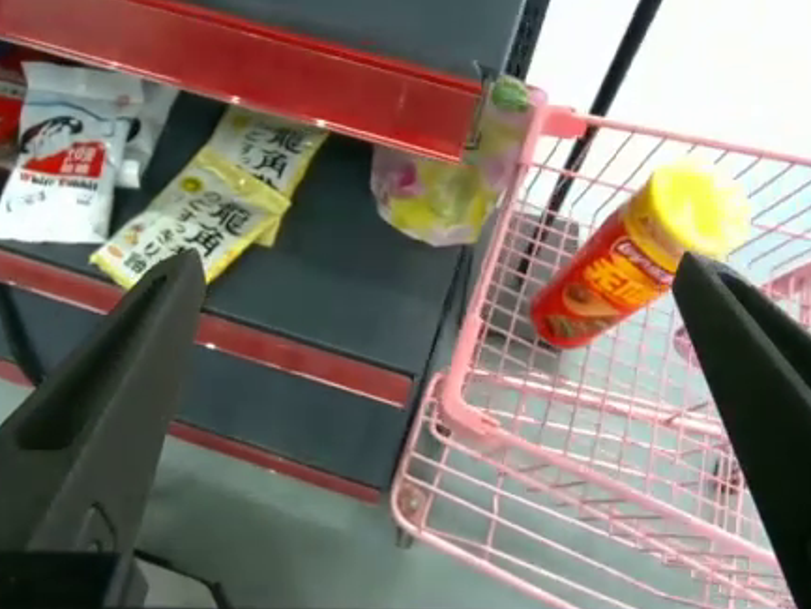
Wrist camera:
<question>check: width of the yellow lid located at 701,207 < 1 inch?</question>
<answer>nope</answer>
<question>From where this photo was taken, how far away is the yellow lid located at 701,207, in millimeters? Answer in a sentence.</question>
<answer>The depth of the yellow lid located at 701,207 is 385 millimeters.</answer>
